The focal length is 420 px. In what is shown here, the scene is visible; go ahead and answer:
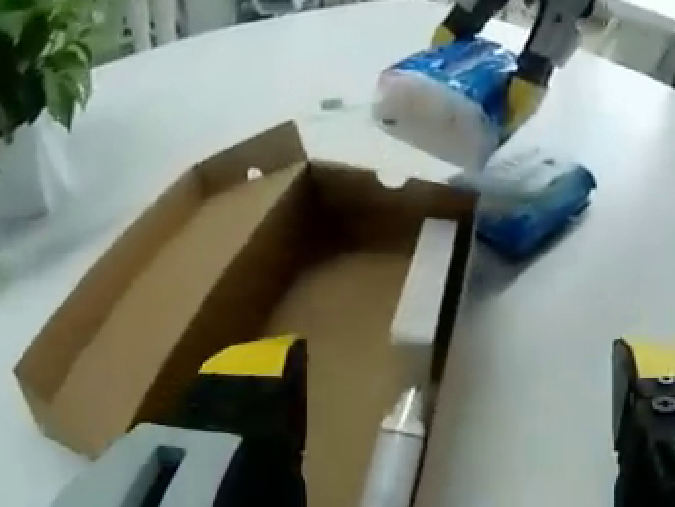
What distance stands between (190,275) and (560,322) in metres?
0.301

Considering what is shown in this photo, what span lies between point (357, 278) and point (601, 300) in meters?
0.227

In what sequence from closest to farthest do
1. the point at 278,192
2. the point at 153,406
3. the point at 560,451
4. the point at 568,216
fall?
the point at 153,406 < the point at 560,451 < the point at 278,192 < the point at 568,216

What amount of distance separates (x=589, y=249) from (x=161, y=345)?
0.394 meters

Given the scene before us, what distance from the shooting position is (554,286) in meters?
0.346

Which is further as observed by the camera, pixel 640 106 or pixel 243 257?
pixel 640 106

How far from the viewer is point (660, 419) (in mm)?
62

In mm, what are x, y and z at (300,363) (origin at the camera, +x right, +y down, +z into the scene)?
(-12, 31, 117)

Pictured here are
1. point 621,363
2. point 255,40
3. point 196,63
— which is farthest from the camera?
point 255,40

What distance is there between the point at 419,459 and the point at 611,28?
257.0cm

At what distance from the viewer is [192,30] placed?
2.674 m

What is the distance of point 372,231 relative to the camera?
14.96 inches

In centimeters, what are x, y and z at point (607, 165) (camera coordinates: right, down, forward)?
(36.5, -11.1, 46.9)

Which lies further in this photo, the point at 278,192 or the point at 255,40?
the point at 255,40

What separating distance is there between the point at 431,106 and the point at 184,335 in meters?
0.216

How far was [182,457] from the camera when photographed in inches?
2.80

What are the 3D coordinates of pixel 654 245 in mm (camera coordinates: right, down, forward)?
(341, 7, 359)

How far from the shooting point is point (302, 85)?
0.677 m

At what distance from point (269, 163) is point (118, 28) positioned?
2.889m

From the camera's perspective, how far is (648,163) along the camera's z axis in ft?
1.525

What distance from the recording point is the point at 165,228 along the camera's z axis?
396 mm

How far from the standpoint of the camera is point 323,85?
0.670 metres

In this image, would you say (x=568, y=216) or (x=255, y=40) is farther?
(x=255, y=40)
